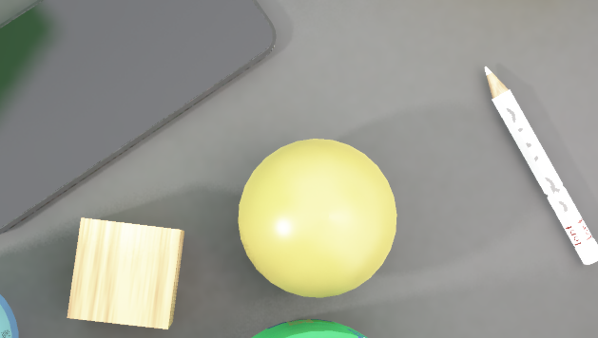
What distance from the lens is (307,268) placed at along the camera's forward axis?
426 millimetres

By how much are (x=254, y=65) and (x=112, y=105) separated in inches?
2.60

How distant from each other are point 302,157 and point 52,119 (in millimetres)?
118

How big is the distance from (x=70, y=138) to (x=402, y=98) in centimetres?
15.0

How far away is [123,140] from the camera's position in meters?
0.475

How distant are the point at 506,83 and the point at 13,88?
22.3 cm

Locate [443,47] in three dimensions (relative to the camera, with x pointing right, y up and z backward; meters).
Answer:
(0.067, 0.056, -0.497)

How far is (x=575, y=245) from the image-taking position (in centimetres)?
48.9

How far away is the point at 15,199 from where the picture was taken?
470mm

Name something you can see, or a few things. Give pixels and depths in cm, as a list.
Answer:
- pencil [544,171]: 48.7 cm
- block [125,273]: 43.9 cm
- ball [317,217]: 42.0 cm

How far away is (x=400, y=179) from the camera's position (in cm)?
49.1

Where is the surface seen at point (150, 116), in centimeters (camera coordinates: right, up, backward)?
(-6.6, 2.3, -47.7)

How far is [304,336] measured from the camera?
0.408 meters

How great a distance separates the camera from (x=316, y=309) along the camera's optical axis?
48.4 centimetres

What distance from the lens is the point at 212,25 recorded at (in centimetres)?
48.2
